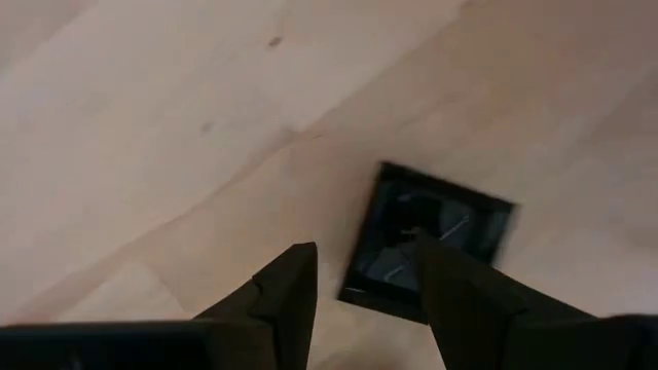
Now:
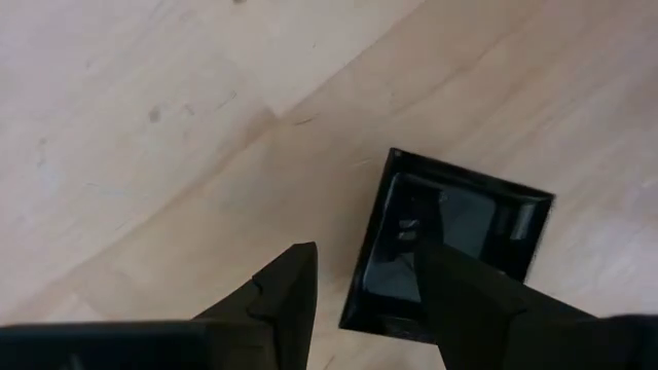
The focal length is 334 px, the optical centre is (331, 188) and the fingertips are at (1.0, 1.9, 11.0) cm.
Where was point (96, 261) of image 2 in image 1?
[152, 237]
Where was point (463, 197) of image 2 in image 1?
[442, 202]
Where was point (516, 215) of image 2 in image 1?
[486, 219]
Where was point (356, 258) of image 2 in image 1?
[352, 247]
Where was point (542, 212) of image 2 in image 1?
[504, 217]
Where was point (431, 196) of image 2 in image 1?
[415, 200]
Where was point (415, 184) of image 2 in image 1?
[402, 190]
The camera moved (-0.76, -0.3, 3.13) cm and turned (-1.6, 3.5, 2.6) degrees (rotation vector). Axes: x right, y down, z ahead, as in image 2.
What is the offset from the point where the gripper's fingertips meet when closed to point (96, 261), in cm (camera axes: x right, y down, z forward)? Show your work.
Same point in image 1: (152, 237)
Lens distortion: small
With the camera's turn undone = (152, 237) rotated by (1.6, -3.5, -2.6) degrees = (128, 238)
Shift in x = 128 - 96 = 32 px
Pixels from centre = 128 - 331 = -203 px
Depth = (focal length * move right - pixels from centre * move ahead) / shift = (334 * (-0.76) - (-203) * 3.13) / 32 = (-253.84 - (-635.39)) / 32 = 381.55 / 32 = 11.9 cm
Right of the camera = (x - centre x) * depth / focal length = (96 - 331) * 11.9 / 334 = -8.4 cm
Down from the camera = (y - centre y) * depth / focal length = (261 - 188) * 11.9 / 334 = 2.6 cm
Offset = (right, down, depth) - fingertips = (-8.4, 2.6, 11.9) - (1.0, 1.9, 11.0) = (-9.4, 0.7, 0.9) cm
Would the fingertips close on that exact spot? no
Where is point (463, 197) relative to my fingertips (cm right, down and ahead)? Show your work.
Same point in image 1: (442, 202)
Lens distortion: small
With the camera's turn undone = (442, 202) rotated by (1.6, -3.5, -2.6) degrees = (420, 188)
Shift in x = 420 - 463 = -43 px
Pixels from centre = 420 - 331 = 89 px
Depth = (focal length * move right - pixels from centre * move ahead) / shift = (334 * (-0.76) - 89 * 3.13) / (-43) = (-253.84 - 278.57) / (-43) = -532.41 / (-43) = 12.4 cm
Right of the camera = (x - centre x) * depth / focal length = (463 - 331) * 12.4 / 334 = 4.9 cm
Down from the camera = (y - centre y) * depth / focal length = (197 - 188) * 12.4 / 334 = 0.3 cm
Offset = (right, down, depth) - fingertips = (4.9, 0.3, 12.4) - (1.0, 1.9, 11.0) = (3.9, -1.6, 1.4) cm
Would the fingertips close on that exact spot? no
